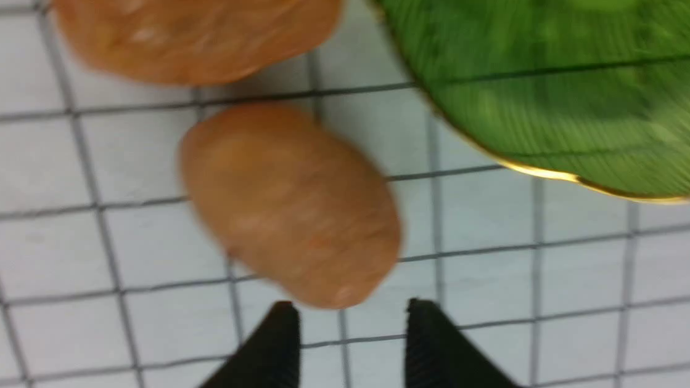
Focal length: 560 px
Looking at this photo, what's the depth of the surface at (425, 357)? Roughly 9.4 centimetres
For this image, determine the depth of the surface at (590, 343). Roughly 29.2 centimetres
How far is the surface at (275, 76) from where the picture was taken? Roughly 22.4 centimetres
Estimate how far from the lens the surface at (512, 96) is. Roughly 23.3 centimetres
distance camera the surface at (641, 322) Roughly 29.3 centimetres
What's the depth to the surface at (131, 329)? Roughly 24.8 centimetres
From where this photo was taken, how far away is the surface at (573, 154)? Roughly 22.7 centimetres
